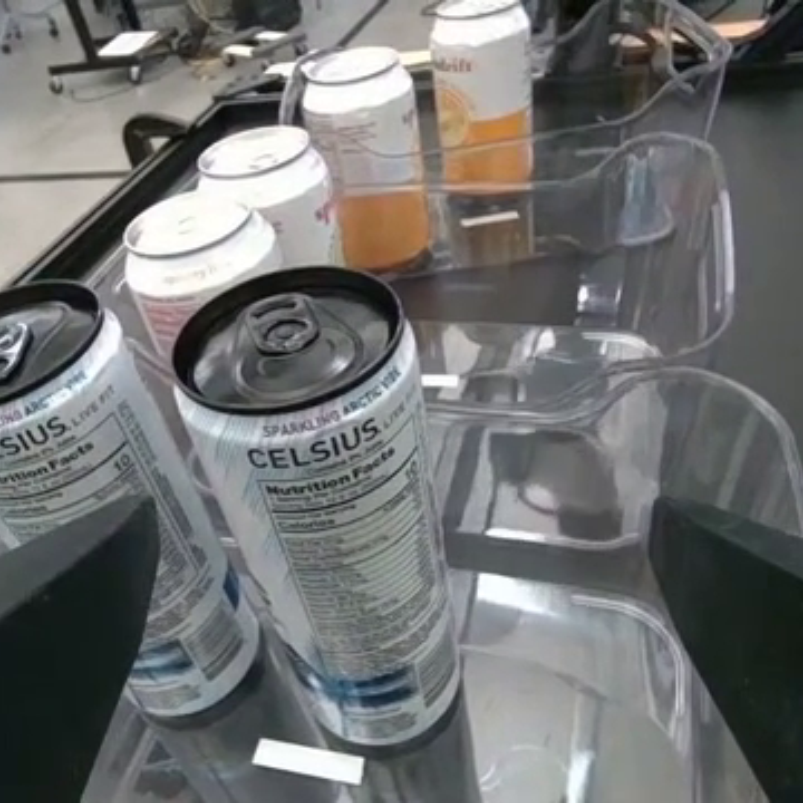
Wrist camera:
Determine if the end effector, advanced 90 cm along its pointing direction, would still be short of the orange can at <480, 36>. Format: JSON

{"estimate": false}

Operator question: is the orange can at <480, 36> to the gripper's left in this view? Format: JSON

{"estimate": false}

